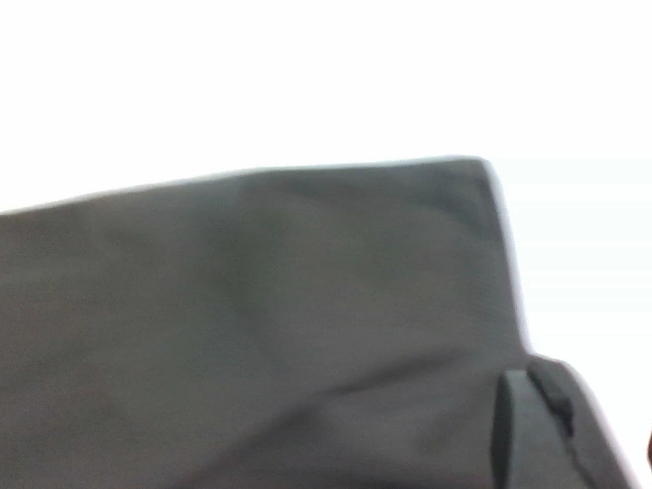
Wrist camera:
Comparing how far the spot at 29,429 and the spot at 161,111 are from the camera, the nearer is the spot at 29,429.
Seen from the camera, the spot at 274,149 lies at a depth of twenty-eight centimetres.
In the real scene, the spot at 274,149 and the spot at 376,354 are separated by ten centimetres, point to point.
